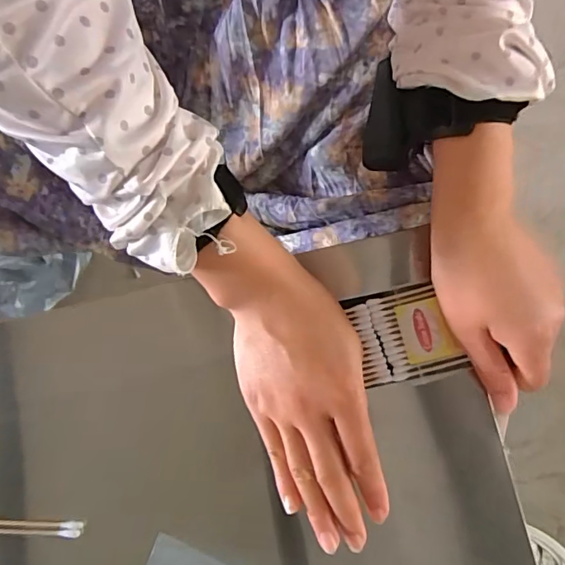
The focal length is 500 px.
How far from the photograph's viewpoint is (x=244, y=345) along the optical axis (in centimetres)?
31.3

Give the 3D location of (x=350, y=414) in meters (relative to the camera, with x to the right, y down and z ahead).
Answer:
(0.040, 0.075, 0.284)

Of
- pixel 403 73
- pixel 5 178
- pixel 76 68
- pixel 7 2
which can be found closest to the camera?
pixel 7 2

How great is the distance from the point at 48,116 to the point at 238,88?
177 millimetres

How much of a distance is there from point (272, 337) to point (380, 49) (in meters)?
0.209

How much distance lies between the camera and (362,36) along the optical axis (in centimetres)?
33.1

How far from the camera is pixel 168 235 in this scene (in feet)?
0.855

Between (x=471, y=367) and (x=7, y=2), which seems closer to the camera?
(x=7, y=2)

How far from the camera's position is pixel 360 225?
1.228ft

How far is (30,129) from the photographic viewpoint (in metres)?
0.238

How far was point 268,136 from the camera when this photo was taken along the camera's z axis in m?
0.377

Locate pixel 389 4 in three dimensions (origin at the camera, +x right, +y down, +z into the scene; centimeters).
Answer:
(7.2, -18.7, 32.5)

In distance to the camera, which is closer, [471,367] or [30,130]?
[30,130]

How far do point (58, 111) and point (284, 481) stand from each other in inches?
9.28

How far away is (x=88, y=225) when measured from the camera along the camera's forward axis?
0.435 metres

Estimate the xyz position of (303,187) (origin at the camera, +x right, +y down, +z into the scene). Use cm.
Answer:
(1.9, -8.1, 41.8)

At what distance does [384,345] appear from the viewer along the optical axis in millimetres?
326

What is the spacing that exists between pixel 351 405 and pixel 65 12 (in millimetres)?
240

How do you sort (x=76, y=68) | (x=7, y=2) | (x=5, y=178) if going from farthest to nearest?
1. (x=5, y=178)
2. (x=76, y=68)
3. (x=7, y=2)

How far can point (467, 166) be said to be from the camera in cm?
28.0

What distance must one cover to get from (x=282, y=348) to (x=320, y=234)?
12.8 centimetres

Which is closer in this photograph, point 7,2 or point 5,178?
point 7,2

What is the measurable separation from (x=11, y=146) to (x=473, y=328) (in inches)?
14.57
